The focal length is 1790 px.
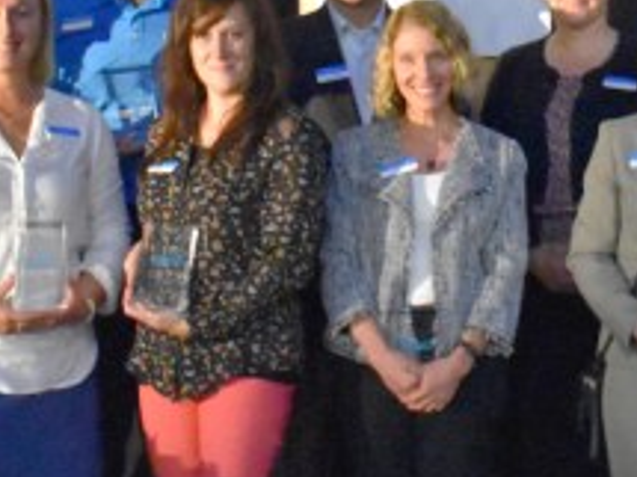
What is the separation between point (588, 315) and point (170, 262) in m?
0.98

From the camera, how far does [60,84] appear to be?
3.96 meters

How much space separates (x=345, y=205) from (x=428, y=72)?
299 millimetres

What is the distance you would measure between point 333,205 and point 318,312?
0.32 meters

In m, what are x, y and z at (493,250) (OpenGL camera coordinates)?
(0.33, -0.02, -3.40)

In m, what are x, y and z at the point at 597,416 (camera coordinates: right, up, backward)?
(0.54, -0.35, -3.45)

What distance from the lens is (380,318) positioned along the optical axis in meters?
3.39

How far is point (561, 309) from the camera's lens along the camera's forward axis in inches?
149

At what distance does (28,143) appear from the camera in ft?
10.9

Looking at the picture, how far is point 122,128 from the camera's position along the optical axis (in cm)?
388

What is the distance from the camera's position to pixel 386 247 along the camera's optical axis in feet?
11.2

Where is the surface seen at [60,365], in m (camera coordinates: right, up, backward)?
(-0.46, -0.23, -3.32)

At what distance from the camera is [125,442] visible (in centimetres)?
405

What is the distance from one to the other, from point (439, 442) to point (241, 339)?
42 cm

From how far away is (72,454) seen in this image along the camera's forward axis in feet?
11.0

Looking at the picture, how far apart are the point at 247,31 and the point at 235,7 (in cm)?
5

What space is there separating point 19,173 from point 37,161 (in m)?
0.04

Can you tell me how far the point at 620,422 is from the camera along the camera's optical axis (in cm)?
336
